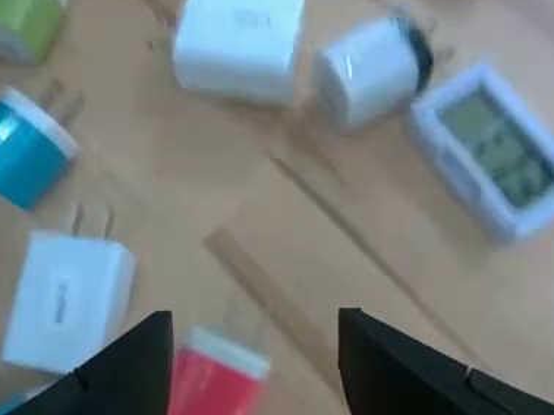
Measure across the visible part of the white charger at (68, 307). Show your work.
Real size ≈ 4.6 cm
Edges: (53, 372), (86, 238)
Size in pixels = sqrt((86 - 53)^2 + (372 - 238)^2) = 138 px
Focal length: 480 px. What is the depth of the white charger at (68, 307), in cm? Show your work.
Depth = focal length * real size / size in pixels = 480 * 4.6 / 138 = 16.0 cm
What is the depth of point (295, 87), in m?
0.200
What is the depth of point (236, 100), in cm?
20.0
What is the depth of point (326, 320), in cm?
17.6
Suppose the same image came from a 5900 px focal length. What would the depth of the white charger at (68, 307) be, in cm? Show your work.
Depth = focal length * real size / size in pixels = 5900 * 4.6 / 138 = 196.7 cm
